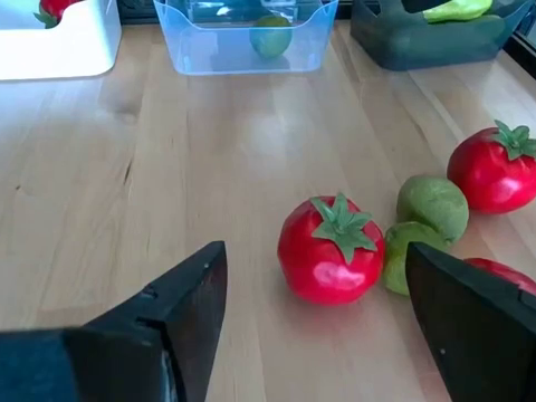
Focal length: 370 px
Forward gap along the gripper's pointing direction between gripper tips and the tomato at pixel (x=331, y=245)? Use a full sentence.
The forward offset of the tomato at pixel (x=331, y=245) from the gripper's fingertips along the tool axis is 9 cm.

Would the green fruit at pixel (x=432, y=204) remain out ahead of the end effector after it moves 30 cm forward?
No

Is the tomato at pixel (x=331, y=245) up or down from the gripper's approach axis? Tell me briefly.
It's down.

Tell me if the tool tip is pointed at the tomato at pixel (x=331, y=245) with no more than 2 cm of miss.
No

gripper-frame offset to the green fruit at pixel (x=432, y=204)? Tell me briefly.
Shift 10 cm right, 4 cm down and 15 cm forward.

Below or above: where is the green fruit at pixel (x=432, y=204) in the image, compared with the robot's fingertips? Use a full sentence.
The green fruit at pixel (x=432, y=204) appears above the robot's fingertips in the image.

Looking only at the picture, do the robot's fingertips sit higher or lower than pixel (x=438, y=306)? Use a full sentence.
The robot's fingertips are higher in the picture.

